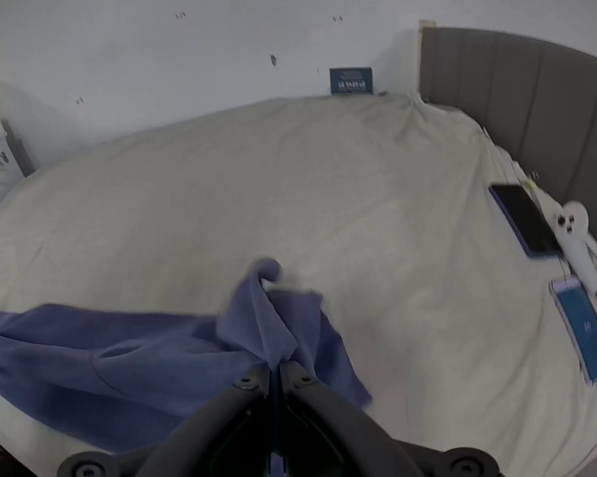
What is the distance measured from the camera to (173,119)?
1034 millimetres

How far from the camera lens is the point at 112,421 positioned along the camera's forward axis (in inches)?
6.59

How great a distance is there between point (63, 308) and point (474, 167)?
29.32 inches

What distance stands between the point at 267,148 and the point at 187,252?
327 millimetres

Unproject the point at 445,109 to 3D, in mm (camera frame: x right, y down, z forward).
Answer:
(433, -378, 641)

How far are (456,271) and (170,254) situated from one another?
1.240ft

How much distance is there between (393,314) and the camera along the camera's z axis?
25.2 centimetres

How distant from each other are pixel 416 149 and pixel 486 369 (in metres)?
0.44

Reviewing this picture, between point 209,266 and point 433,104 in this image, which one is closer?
point 209,266

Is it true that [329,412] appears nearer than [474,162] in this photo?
Yes

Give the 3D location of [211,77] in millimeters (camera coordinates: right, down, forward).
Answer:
(-351, -679, 932)

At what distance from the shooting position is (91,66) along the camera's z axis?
0.79 metres

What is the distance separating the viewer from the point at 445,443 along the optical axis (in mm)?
153

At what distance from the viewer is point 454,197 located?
37.3cm

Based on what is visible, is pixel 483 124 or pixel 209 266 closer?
pixel 209 266

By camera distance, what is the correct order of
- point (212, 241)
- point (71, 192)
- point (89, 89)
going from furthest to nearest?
point (89, 89)
point (71, 192)
point (212, 241)

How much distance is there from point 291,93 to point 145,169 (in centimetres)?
70.1

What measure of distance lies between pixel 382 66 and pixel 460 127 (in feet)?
1.93

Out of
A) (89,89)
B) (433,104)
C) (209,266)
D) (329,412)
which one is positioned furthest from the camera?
(89,89)

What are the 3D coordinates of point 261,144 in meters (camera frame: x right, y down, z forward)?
(-0.086, -0.223, 0.592)

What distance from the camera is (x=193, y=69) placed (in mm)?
899

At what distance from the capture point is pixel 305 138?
586 mm

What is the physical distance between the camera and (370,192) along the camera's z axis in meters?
0.40
